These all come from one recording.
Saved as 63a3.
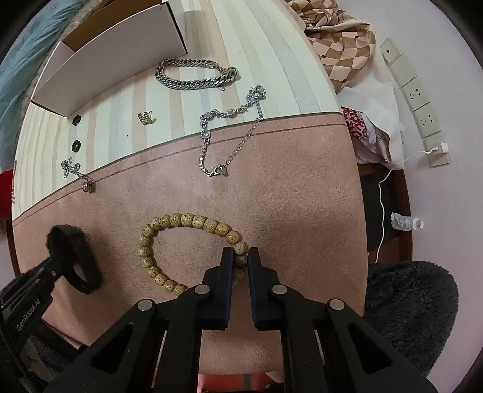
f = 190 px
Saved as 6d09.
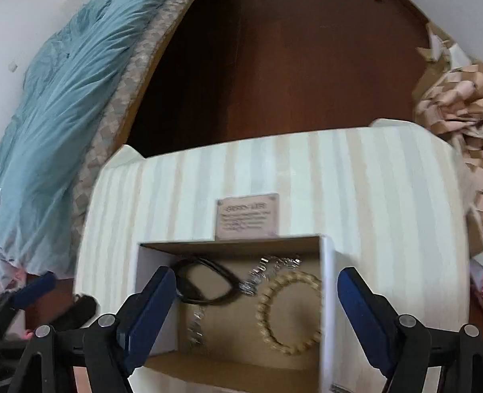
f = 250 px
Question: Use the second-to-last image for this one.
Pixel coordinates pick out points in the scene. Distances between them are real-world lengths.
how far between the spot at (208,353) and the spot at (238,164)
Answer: Roughly 166 millimetres.

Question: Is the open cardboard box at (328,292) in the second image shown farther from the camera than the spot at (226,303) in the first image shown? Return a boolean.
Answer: True

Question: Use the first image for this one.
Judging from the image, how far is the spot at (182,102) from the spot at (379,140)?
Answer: Roughly 508 millimetres.

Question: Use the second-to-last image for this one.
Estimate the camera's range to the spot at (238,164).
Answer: Roughly 131 millimetres.

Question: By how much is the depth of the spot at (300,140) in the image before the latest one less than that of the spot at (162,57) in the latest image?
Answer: 1344 millimetres.

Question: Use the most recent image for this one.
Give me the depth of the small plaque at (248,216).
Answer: Roughly 264 millimetres.

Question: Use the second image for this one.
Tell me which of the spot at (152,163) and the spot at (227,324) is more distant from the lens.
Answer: The spot at (152,163).

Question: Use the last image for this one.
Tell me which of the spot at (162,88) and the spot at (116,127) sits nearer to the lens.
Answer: The spot at (116,127).

